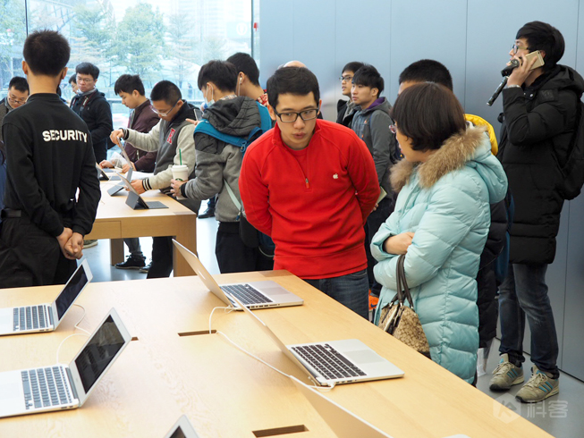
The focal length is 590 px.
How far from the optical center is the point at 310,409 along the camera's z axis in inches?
47.8

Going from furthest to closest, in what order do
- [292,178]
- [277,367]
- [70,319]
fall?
1. [292,178]
2. [70,319]
3. [277,367]

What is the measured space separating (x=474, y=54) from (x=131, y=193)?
7.29 feet

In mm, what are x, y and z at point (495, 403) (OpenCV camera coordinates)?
(412, 374, 1204)

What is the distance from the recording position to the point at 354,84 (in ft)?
13.5

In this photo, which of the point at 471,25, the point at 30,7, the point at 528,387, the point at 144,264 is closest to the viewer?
the point at 528,387

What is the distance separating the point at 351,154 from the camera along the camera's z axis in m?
2.14

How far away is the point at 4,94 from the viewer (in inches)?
305

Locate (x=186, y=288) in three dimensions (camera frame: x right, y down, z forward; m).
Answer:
(-0.37, 0.24, 2.06)

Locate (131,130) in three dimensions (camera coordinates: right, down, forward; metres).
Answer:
(-1.20, -0.66, 4.42)

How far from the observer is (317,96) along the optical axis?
208 cm

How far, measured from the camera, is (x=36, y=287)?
2072mm

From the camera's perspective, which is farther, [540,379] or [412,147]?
[540,379]

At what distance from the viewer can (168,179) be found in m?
3.75

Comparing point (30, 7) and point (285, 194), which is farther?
point (30, 7)

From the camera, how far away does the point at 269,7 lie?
7.22 m

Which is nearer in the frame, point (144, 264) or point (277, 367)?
point (277, 367)

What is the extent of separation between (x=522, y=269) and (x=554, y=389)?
58 centimetres

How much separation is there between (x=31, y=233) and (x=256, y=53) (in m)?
6.86

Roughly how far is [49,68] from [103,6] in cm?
630

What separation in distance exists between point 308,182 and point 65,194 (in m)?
1.08

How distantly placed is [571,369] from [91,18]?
7354mm

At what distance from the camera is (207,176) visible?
8.96 feet
